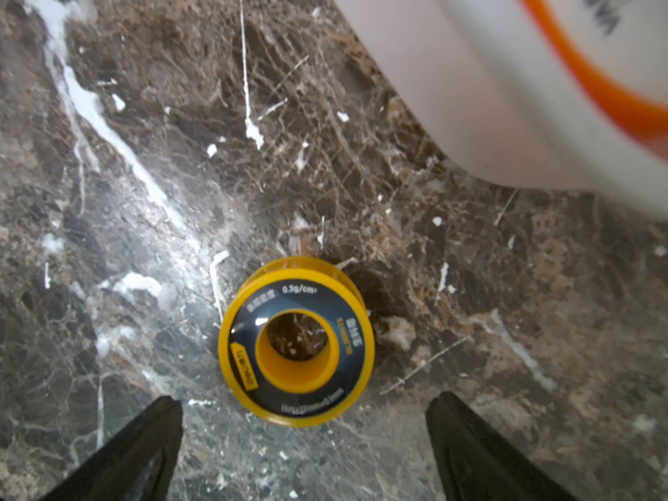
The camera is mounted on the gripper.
Centering the claw on the spool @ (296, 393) means moving it 4mm to the left and 1mm up.
